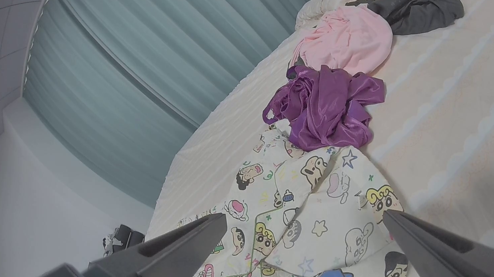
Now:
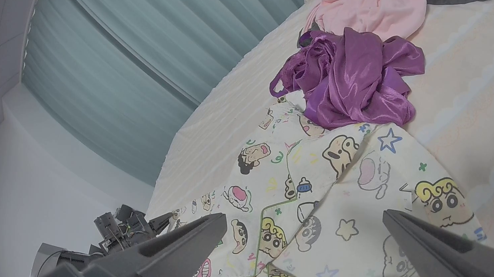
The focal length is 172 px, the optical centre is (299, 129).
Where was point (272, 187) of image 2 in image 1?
[264, 199]
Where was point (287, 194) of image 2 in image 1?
[276, 204]
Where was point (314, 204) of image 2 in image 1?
[296, 210]
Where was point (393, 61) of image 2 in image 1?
[357, 94]
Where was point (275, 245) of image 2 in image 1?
[267, 244]
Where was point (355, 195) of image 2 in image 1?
[325, 201]
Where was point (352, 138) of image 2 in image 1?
[322, 158]
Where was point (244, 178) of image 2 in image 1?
[241, 193]
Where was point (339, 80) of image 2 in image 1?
[314, 112]
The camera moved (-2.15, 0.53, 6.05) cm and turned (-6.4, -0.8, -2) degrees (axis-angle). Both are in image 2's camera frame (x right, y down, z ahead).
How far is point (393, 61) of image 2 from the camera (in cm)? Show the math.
In image 1: (357, 94)
Lens distortion: too large to triangulate
Estimated depth ≈ 19.6 cm
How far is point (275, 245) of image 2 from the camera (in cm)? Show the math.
In image 1: (267, 244)
Lens distortion: too large to triangulate
Estimated depth ≈ 17.5 cm
